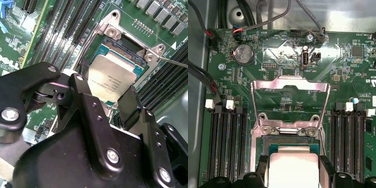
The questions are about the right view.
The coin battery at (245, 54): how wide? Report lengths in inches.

Approx. 0.8 in

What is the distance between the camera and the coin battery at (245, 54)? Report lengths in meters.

Approx. 0.181 m

